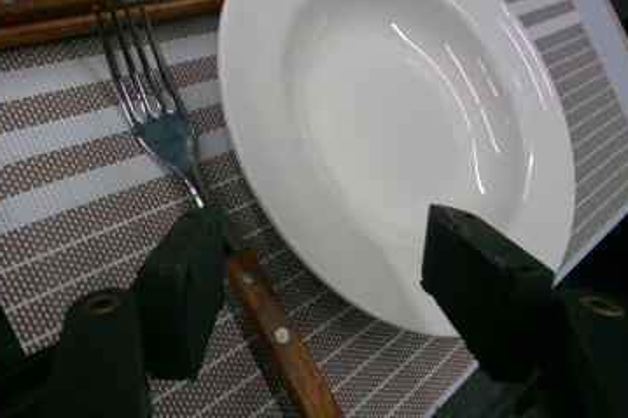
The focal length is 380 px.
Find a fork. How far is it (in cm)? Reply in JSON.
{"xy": [156, 112], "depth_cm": 15.7}
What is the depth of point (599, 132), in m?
0.31
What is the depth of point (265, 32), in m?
0.15
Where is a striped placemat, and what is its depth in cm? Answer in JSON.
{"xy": [69, 203], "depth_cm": 13.7}
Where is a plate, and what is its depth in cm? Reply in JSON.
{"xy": [390, 104], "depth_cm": 20.7}
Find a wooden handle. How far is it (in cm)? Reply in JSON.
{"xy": [308, 390], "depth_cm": 14.7}
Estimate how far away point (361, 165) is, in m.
0.19
